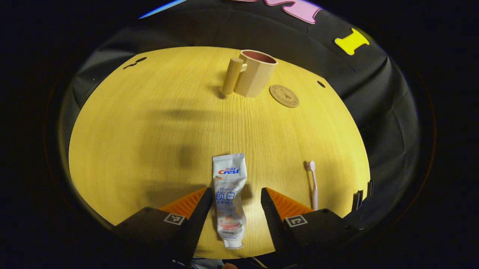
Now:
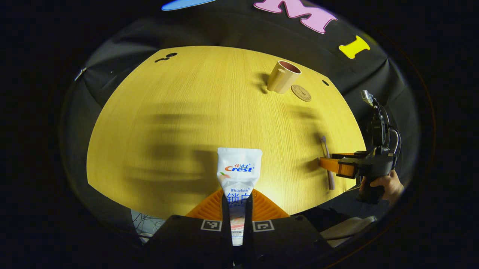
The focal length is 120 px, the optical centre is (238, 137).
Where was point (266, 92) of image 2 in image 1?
[225, 96]
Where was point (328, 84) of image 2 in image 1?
[324, 86]
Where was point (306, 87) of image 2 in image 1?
[292, 89]
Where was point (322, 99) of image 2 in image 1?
[316, 103]
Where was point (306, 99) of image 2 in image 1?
[290, 104]
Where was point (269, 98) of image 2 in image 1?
[228, 104]
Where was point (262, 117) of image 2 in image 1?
[207, 134]
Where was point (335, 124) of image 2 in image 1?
[332, 137]
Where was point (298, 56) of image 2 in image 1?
[286, 52]
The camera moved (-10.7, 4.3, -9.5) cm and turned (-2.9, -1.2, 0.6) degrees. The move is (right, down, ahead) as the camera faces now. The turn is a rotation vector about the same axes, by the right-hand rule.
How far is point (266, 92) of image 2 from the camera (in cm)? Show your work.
Same point in image 1: (225, 96)
Lens distortion: too large to triangulate
Depth ≈ 33.1 cm
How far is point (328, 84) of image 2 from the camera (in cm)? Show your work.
Same point in image 1: (324, 86)
Lens distortion: too large to triangulate
Depth ≈ 51.9 cm
